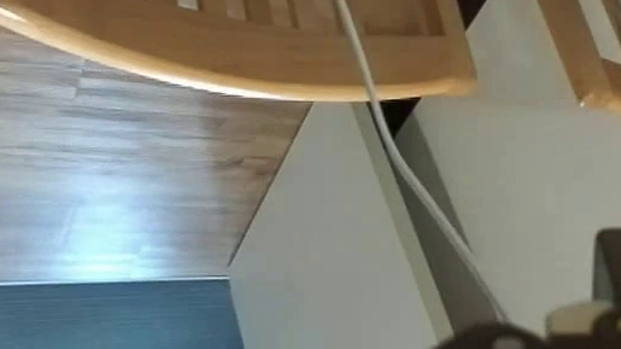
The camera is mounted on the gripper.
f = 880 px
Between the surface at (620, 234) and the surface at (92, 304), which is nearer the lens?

surface at (620, 234)

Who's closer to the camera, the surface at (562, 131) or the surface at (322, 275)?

surface at (562, 131)

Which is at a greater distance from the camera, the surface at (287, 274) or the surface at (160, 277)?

surface at (160, 277)

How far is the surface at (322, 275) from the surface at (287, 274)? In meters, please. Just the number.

0.2

